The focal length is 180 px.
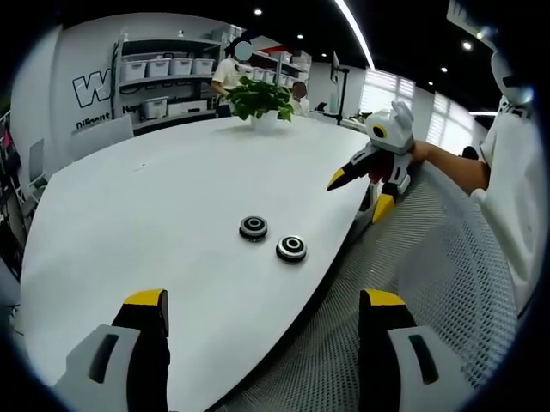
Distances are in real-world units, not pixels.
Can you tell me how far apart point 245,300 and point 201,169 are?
38.6 centimetres

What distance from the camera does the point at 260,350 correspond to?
0.480 feet

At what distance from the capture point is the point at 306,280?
0.228 metres

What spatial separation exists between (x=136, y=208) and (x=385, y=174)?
514mm

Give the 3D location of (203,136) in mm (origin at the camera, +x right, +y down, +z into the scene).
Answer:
(-330, -351, 783)

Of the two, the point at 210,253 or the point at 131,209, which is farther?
the point at 131,209

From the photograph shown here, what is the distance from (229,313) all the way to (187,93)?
3.103 meters

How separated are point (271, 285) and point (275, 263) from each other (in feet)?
0.118

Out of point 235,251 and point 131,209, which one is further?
point 131,209

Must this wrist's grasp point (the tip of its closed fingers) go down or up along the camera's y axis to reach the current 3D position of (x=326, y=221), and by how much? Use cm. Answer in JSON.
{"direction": "up", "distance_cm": 3.5}

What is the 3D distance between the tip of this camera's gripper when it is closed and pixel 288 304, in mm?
100

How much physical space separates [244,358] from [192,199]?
305mm

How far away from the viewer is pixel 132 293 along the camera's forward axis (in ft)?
0.547

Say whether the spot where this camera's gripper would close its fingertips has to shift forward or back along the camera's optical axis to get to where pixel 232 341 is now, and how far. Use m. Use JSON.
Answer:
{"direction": "forward", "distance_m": 0.036}

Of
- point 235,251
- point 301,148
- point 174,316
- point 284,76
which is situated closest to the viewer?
point 174,316

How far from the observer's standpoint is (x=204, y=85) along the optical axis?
2311mm

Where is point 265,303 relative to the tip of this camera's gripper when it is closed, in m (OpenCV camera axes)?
(-0.011, 0.054, 0.080)

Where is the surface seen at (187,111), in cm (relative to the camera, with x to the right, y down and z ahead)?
(-117.9, -137.5, 209.3)

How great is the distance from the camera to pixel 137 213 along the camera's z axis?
0.292 metres

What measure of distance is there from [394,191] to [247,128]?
91.4cm

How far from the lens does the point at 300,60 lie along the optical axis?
10.788 ft

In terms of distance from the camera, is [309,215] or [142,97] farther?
[142,97]

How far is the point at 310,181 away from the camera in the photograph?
1.544ft

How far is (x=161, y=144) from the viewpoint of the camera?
0.660 m

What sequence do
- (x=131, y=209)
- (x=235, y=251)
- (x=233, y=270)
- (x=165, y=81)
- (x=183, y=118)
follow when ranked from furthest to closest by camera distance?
1. (x=183, y=118)
2. (x=165, y=81)
3. (x=131, y=209)
4. (x=235, y=251)
5. (x=233, y=270)

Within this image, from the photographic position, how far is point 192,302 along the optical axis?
0.182 m

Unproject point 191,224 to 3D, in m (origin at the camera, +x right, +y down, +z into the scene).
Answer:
(-0.138, 0.027, 0.291)
